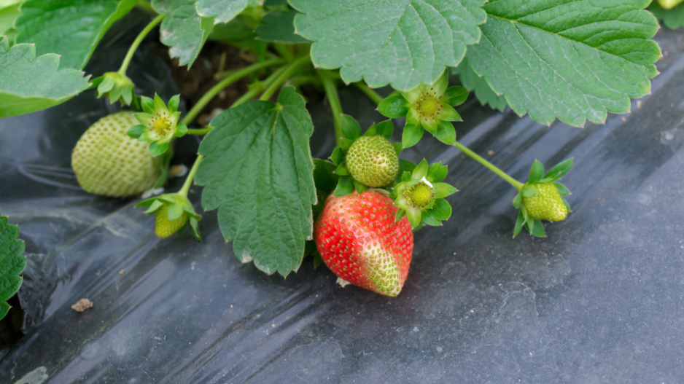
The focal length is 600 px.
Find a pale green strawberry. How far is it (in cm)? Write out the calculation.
Position in the image: (114, 159)
Opposite edges: (84, 132), (148, 189)
Size in pixels = √((148 - 84)² + (189 - 132)²) = 86 px
Actual size ≈ 3.4 cm
Distance from the camera = focal length × actual size / size in pixels = 600 × 3.4 / 86 = 23.7 cm
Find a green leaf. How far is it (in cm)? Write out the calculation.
Position in the image: (261, 180)
Opposite edges: (257, 101), (268, 272)
Size in pixels = √((268 - 257)² + (272 - 101)²) = 171 px
Actual size ≈ 6.0 cm
Distance from the camera = focal length × actual size / size in pixels = 600 × 6.0 / 171 = 21.1 cm
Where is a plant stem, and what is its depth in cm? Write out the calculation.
Position in the image: (225, 84)
Opposite edges: (181, 120), (284, 59)
Size in pixels = √((284 - 181)² + (120 - 59)²) = 120 px
Actual size ≈ 5.1 cm
Distance from the camera = focal length × actual size / size in pixels = 600 × 5.1 / 120 = 25.5 cm
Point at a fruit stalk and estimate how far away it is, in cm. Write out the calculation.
Position in the image: (333, 103)
Opposite edges: (324, 70), (339, 145)
Size in pixels = √((339 - 324)² + (145 - 70)²) = 76 px
Actual size ≈ 3.1 cm
Distance from the camera = focal length × actual size / size in pixels = 600 × 3.1 / 76 = 24.5 cm
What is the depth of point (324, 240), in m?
0.202
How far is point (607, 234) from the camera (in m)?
0.208
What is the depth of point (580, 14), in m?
0.196
